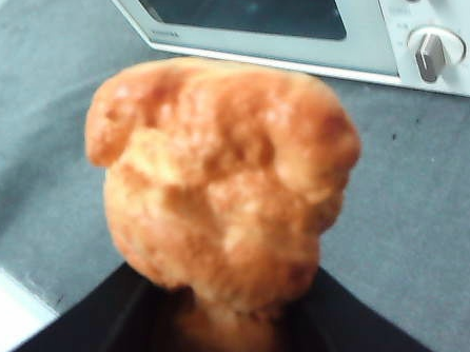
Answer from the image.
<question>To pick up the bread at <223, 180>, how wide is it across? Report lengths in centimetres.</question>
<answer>Roughly 4.7 cm.</answer>
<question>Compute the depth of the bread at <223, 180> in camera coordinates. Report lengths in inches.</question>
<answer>Roughly 3.2 in.</answer>
